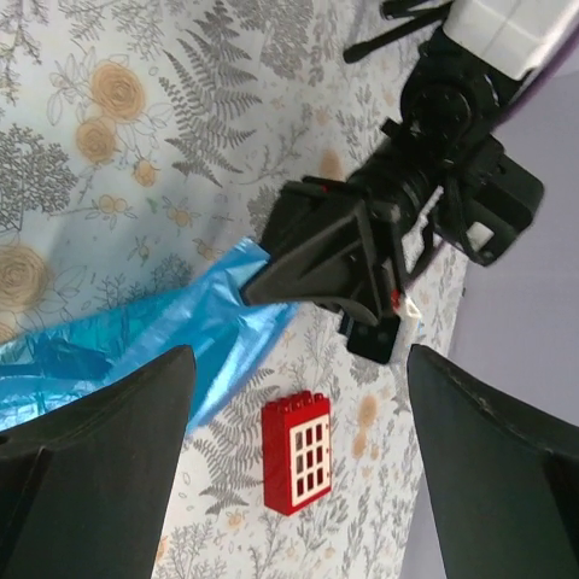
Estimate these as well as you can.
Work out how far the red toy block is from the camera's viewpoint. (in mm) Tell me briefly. 432 millimetres or so.
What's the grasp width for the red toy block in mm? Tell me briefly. Best guess: 69 millimetres.
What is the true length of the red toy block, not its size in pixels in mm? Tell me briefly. 104 millimetres end to end.
